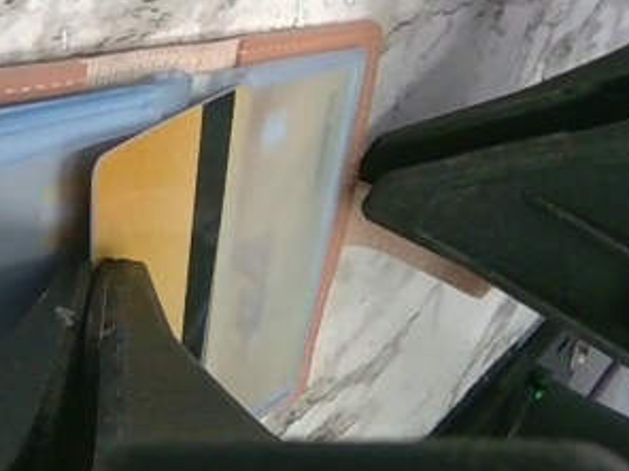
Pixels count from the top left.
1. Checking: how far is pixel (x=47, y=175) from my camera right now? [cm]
About 14.2 cm.
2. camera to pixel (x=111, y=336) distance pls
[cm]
Approximately 10.5 cm.
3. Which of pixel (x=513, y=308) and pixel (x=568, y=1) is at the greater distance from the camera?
Pixel (x=513, y=308) is the farther one.
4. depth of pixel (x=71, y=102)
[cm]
Close to 14.2 cm.
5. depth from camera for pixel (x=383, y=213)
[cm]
Approximately 23.1 cm.
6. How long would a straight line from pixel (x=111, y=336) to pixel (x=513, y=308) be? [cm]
I'd say 35.5 cm.
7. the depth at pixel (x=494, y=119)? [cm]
Approximately 23.5 cm.
